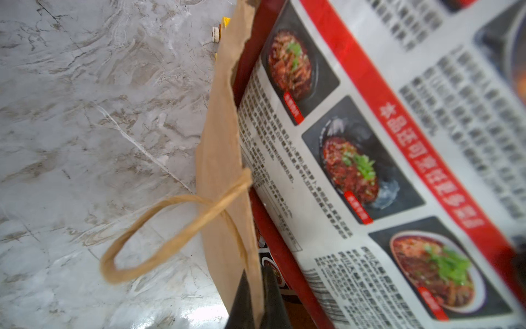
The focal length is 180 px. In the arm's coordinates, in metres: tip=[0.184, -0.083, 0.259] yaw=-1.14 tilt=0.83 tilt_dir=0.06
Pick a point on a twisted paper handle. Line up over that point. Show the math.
Twisted paper handle: at (116, 275)
Going straight down, the gripper lands at: (206, 244)
Gap right in the picture ≈ -0.123 m
Gap up in the picture ≈ -0.036 m
Picture right, in the arm's axes = (cos(yaw), sin(yaw)) = (cos(-1.14), sin(-1.14)) = (0.418, -0.909)
Picture up, in the arm's axes = (-sin(yaw), cos(yaw)) = (0.909, 0.418)
Move = gap right · picture right + gap up · picture up = -0.123 · (0.418, -0.909) + (-0.036) · (0.909, 0.418) = (-0.084, 0.097) m
Goal = tip + move = (0.184, -0.083) + (-0.084, 0.097) = (0.100, 0.014) m
Length of the move = √((-0.084)² + 0.097²) = 0.128 m
Already lined up (within 0.02 m)? 0.128 ≥ 0.02, so no
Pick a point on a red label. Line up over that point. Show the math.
Red label: at (291, 104)
Going straight down, the gripper lands at: (206, 244)
Gap right in the picture ≈ -0.004 m
Gap up in the picture ≈ 0.065 m
Picture right, in the arm's axes = (cos(yaw), sin(yaw)) = (cos(-1.14), sin(-1.14)) = (0.418, -0.909)
Picture up, in the arm's axes = (-sin(yaw), cos(yaw)) = (0.909, 0.418)
Move = gap right · picture right + gap up · picture up = -0.004 · (0.418, -0.909) + 0.065 · (0.909, 0.418) = (0.057, 0.031) m
Goal = tip + move = (0.184, -0.083) + (0.057, 0.031) = (0.241, -0.052) m
Length of the move = √(0.057² + 0.031²) = 0.065 m
Already lined up (within 0.02 m)? 0.065 ≥ 0.02, so no
